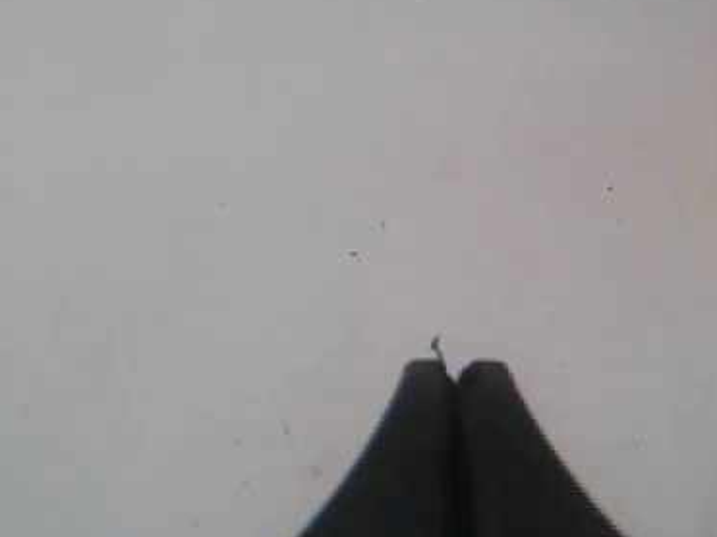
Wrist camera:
Query: Is pixel x=101, y=153 further away from the camera than pixel x=571, y=190?
Result: yes
Query: Is pixel x=431, y=70 further away from the camera than pixel x=205, y=528?
Result: yes
Query: Is pixel x=574, y=230 further away from the camera than pixel x=625, y=389?
Result: yes
Query: Estimate depth: pixel x=171, y=387. Report lengths in m.
Result: 0.315 metres
